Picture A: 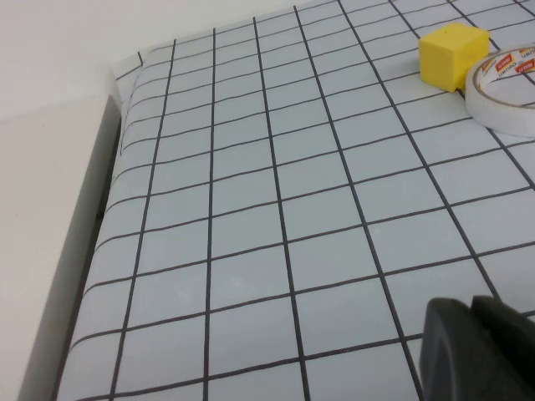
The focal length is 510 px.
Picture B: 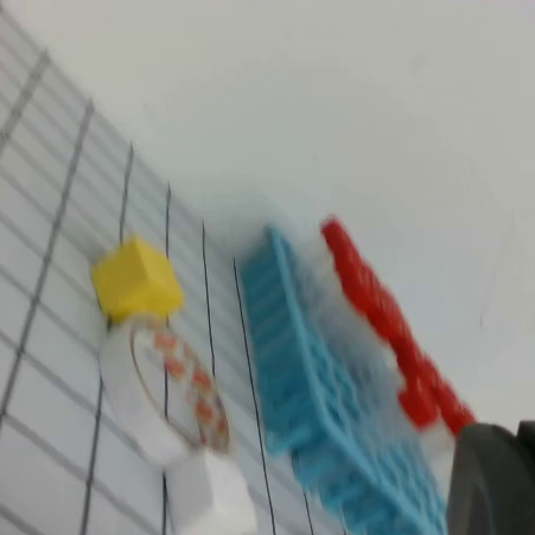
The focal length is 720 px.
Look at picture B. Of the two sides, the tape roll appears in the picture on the left.
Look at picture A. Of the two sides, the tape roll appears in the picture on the right.
